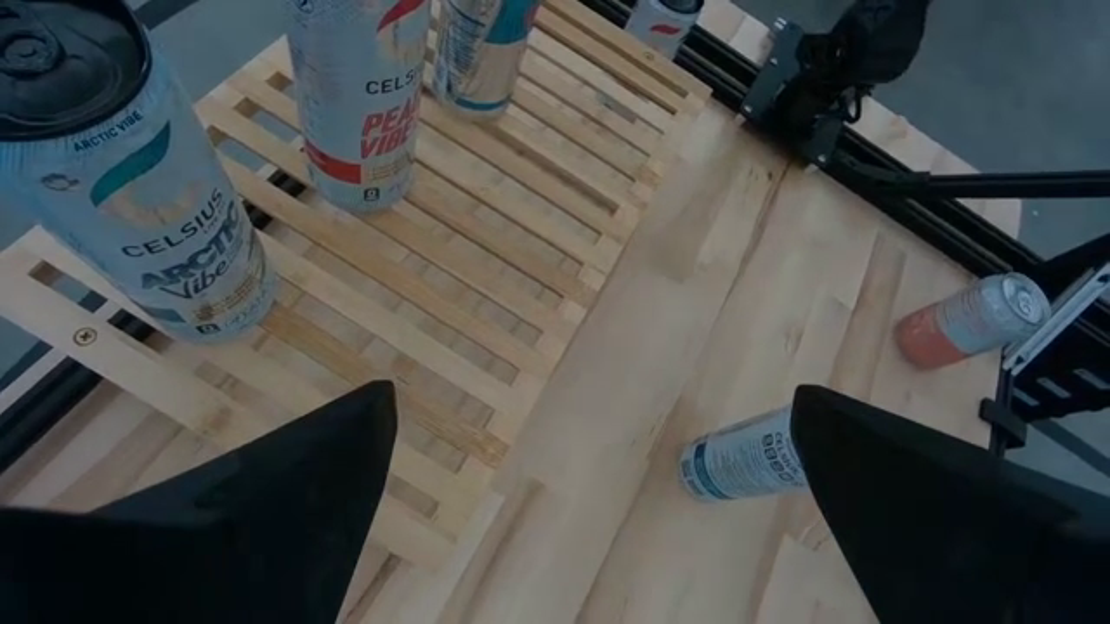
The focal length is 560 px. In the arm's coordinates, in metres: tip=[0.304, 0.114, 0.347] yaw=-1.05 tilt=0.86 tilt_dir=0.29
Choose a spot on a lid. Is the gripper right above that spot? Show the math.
Lid: pixel (75, 45)
Spot straight below the gripper: (449, 557)
Offset right in the image ≈ -0.135 m
Offset up in the image ≈ 0.097 m
Image right, in the arm's axes = (cos(yaw), sin(yaw)) = (cos(-1.05), sin(-1.05)) = (0.498, -0.867)
Image up, in the arm's axes = (-sin(yaw), cos(yaw)) = (0.867, 0.498)
Move = offset right × image right + offset up × image up = -0.135 × (0.498, -0.867) + 0.097 × (0.867, 0.498) = (0.017, 0.165) m
Target = tip + move = (0.304, 0.114) + (0.017, 0.165) = (0.321, 0.279) m
Length of the move = √(0.017² + 0.165²) = 0.166 m
Lined up (within 0.02 m)? 0.166 ≥ 0.02, so no
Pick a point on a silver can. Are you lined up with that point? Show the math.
Silver can: pixel (737, 465)
Spot straight below the gripper: (449, 557)
Offset right in the image ≈ 0.197 m
Offset up in the image ≈ 0.060 m
Image right, in the arm's axes = (cos(yaw), sin(yaw)) = (cos(-1.05), sin(-1.05)) = (0.498, -0.867)
Image up, in the arm's axes = (-sin(yaw), cos(yaw)) = (0.867, 0.498)
Move = offset right × image right + offset up × image up = 0.197 × (0.498, -0.867) + 0.060 × (0.867, 0.498) = (0.150, -0.141) m
Target = tip + move = (0.304, 0.114) + (0.150, -0.141) = (0.454, -0.027) m
Length of the move = √(0.150² + (-0.141)²) = 0.206 m
Lined up (within 0.02 m)? 0.206 ≥ 0.02, so no
